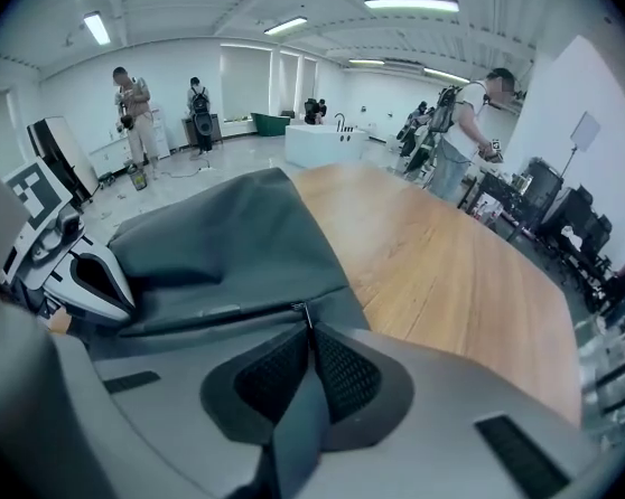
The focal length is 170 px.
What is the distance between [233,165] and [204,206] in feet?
10.556

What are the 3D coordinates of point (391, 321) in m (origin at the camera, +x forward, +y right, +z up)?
(0.201, 0.103, -0.095)

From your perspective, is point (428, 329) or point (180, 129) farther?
point (180, 129)

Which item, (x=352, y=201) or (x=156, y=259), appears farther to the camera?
(x=352, y=201)

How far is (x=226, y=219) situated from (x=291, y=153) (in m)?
3.109

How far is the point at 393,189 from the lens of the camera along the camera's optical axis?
0.484 m

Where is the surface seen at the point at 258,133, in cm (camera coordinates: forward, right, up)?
(434.4, -164.2, 348.8)

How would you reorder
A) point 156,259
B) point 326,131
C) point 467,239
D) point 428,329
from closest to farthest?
1. point 156,259
2. point 428,329
3. point 467,239
4. point 326,131

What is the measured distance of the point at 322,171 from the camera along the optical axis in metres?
0.508

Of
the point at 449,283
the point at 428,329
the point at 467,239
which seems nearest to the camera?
the point at 428,329

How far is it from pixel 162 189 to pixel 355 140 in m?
3.528

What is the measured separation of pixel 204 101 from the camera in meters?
2.317

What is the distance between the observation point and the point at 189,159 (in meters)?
2.822

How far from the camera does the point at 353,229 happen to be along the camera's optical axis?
32.4cm

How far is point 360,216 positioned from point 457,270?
0.761ft

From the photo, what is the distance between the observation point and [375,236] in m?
0.317

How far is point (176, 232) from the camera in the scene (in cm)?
15.4

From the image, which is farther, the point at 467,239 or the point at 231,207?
the point at 467,239

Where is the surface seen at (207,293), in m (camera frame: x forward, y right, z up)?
(0.160, -0.111, -0.048)

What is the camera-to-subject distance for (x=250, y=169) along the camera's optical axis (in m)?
2.599

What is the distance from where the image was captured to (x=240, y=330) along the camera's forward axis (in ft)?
0.425

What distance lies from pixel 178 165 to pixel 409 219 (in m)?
4.010

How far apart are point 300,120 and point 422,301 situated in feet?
22.389
